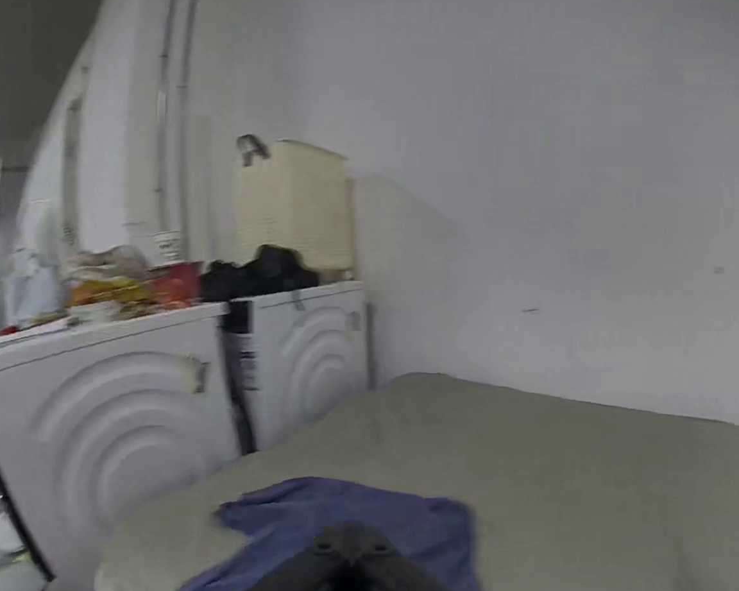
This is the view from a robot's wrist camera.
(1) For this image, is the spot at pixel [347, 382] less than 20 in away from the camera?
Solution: no
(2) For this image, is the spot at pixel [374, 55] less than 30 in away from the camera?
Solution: no
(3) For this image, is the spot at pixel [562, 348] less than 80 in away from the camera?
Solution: yes
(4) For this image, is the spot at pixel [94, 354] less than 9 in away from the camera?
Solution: no
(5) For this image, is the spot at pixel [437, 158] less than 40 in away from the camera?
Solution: no
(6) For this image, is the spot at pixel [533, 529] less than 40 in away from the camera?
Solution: yes
